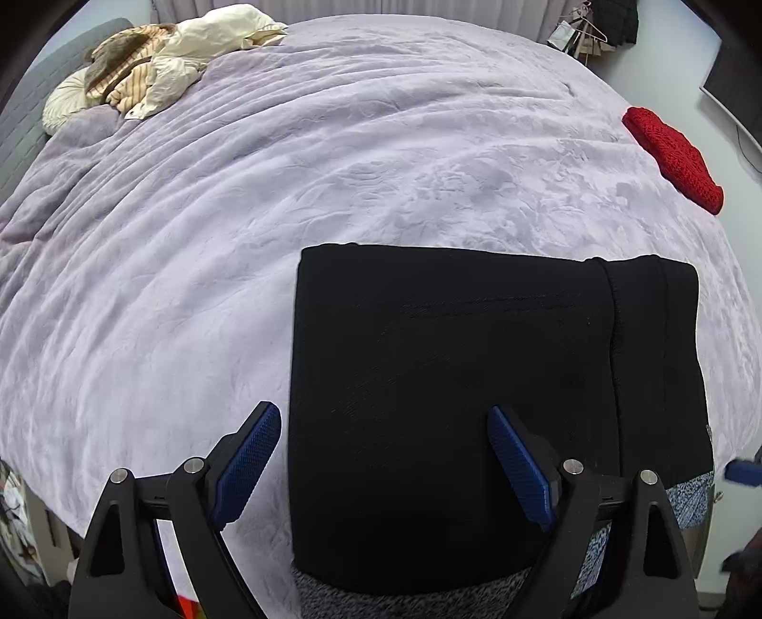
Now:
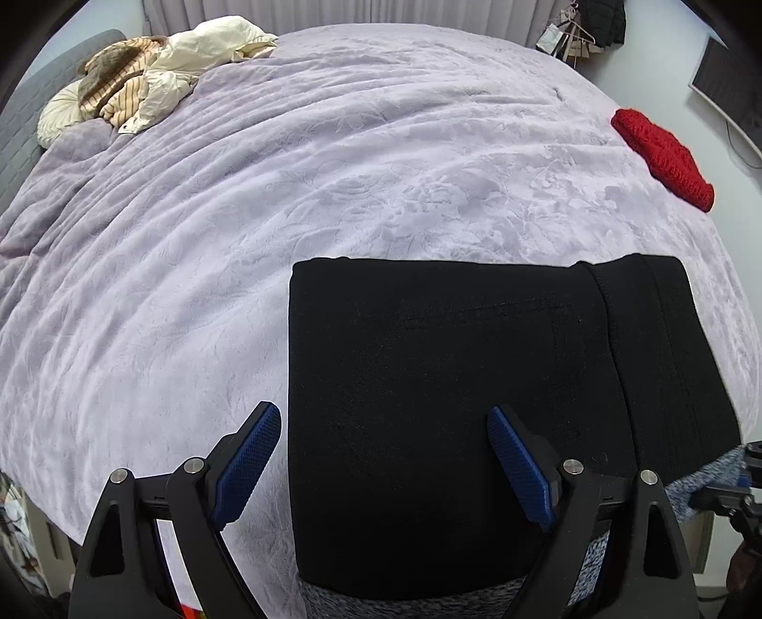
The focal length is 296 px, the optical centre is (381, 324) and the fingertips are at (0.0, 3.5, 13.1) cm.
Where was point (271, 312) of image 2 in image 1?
[279, 296]
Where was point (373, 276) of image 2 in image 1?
[383, 263]
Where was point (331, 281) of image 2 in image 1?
[340, 268]
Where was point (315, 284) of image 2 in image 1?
[323, 271]
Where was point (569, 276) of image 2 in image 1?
[582, 272]
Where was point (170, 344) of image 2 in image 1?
[174, 328]
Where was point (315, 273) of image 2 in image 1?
[323, 260]
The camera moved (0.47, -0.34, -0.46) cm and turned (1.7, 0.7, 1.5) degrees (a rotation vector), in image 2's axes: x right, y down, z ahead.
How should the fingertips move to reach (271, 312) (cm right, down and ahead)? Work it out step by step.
Match in image 1: (279, 296)
Lens distortion: small
With the camera's turn undone = (279, 296) rotated by (-1.7, -0.7, -1.5) degrees = (275, 307)
Shift in y = 307 - 312 = -5 px, too small to triangulate
Depth by eye ≈ 20.2 cm
Right of the camera ≈ -7.9 cm
Down from the camera ≈ -0.9 cm
Offset = (right, down, depth) - fingertips = (-7.9, -0.9, 20.2) - (0.0, 3.5, 13.1) = (-7.9, -4.4, 7.1) cm
Is that point where the fingertips would close? no
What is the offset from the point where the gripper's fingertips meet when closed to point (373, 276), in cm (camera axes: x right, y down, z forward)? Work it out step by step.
Match in image 1: (383, 263)
Lens distortion: small
With the camera's turn undone = (383, 263) rotated by (-1.7, -0.7, -1.5) degrees = (378, 272)
Shift in x = 378 - 373 = 5 px, too small to triangulate
Depth by eye ≈ 16.8 cm
Right of the camera = (x - centre x) * depth / focal length = (373 - 381) * 16.8 / 296 = -0.5 cm
Down from the camera = (y - centre y) * depth / focal length = (276 - 324) * 16.8 / 296 = -2.7 cm
Offset = (right, down, depth) - fingertips = (-0.5, -2.7, 16.8) - (0.0, 3.5, 13.1) = (-0.5, -6.2, 3.7) cm
Is that point where the fingertips would close? no
